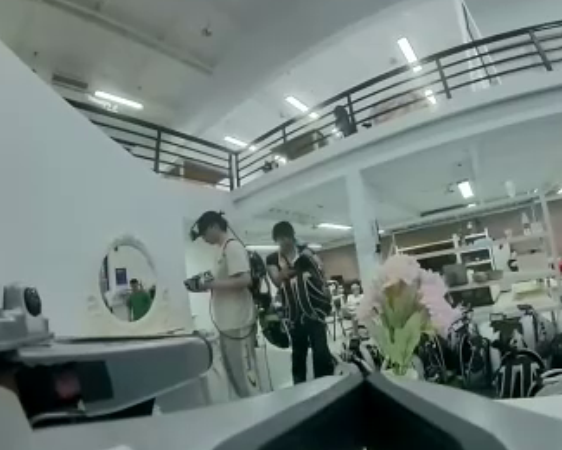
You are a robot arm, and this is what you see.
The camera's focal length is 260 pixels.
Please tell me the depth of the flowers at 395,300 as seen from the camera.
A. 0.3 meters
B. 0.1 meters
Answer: A.
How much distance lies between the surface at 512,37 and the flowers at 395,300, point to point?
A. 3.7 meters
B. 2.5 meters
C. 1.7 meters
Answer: A.
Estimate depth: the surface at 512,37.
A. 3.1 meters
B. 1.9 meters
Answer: B.
